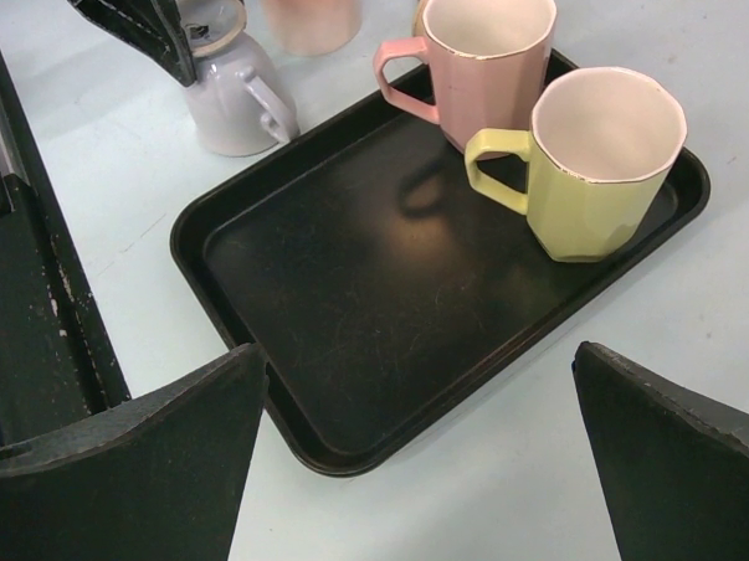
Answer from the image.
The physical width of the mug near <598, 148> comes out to 10.4 cm.
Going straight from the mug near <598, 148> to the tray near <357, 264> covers 18.1 cm.
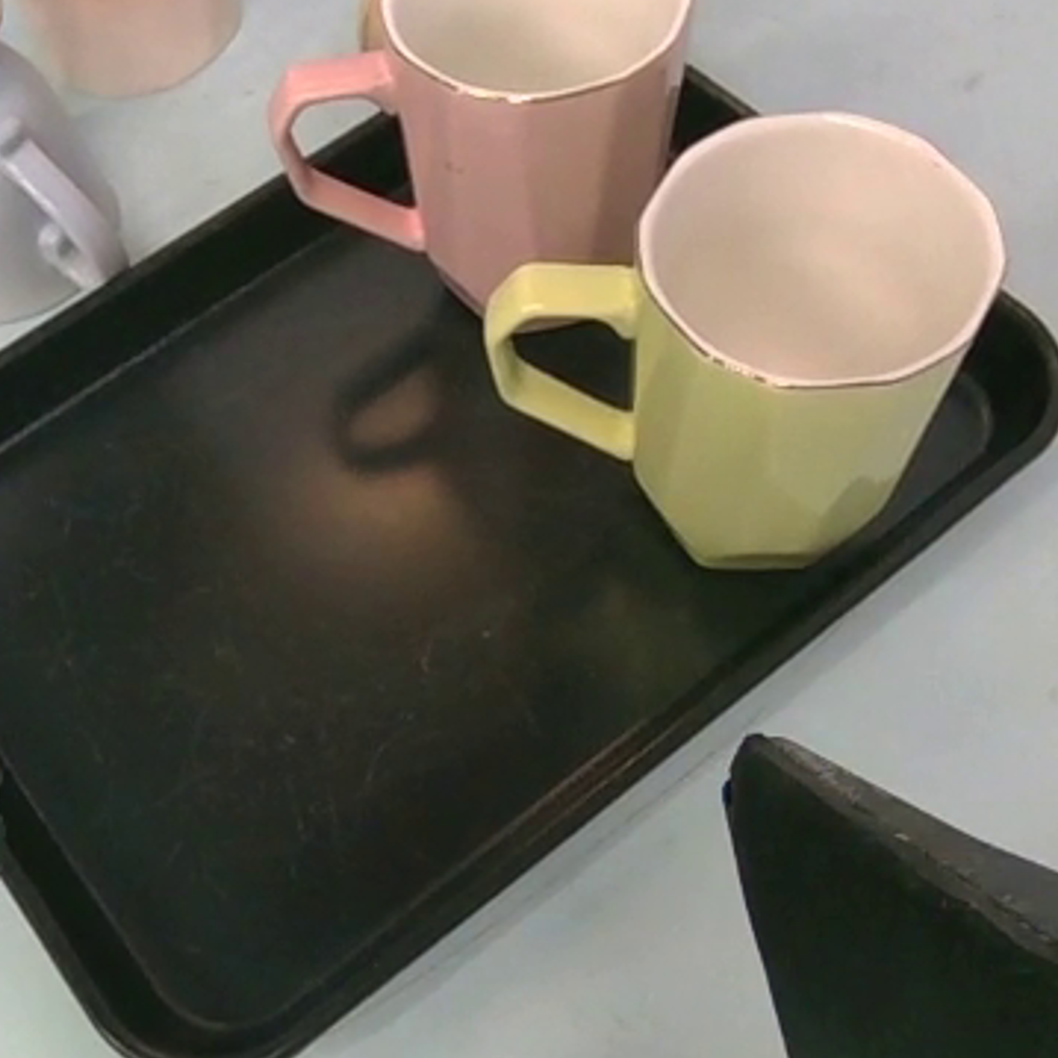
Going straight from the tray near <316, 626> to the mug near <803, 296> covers 16.6 cm.
